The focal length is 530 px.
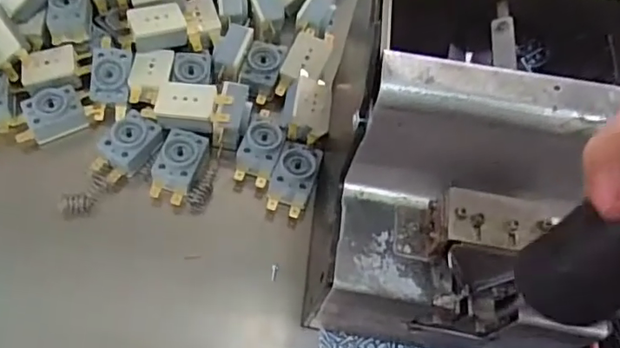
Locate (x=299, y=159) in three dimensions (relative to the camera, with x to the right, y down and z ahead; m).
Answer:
(-0.008, -0.009, 0.341)

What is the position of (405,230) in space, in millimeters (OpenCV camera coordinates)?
(43, 27, 256)

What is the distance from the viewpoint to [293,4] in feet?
1.357

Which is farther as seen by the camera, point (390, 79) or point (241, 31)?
point (241, 31)

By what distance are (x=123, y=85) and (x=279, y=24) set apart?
0.408 ft

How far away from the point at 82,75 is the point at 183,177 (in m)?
0.111

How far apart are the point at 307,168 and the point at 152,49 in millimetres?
143

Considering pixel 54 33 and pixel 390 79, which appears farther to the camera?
pixel 54 33

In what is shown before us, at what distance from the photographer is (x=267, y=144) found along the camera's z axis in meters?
0.345

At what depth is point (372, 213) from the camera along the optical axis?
260mm

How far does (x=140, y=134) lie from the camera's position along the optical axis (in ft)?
1.097

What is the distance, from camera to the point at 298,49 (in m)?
0.386

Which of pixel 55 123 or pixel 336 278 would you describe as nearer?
pixel 336 278

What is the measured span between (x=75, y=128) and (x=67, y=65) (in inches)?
1.75

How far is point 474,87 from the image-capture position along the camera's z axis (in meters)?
0.220

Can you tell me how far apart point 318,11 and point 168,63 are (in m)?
0.118

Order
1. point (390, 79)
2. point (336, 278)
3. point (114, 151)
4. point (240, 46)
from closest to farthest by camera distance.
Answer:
1. point (390, 79)
2. point (336, 278)
3. point (114, 151)
4. point (240, 46)

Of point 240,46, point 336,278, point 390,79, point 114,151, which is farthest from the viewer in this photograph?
point 240,46

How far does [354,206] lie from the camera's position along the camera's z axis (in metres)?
0.260

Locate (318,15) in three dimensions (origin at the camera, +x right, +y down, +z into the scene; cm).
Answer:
(0.4, -11.6, 40.0)

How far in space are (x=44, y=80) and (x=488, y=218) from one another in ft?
0.958

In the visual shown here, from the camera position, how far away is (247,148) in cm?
34.1

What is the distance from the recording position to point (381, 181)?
0.883ft
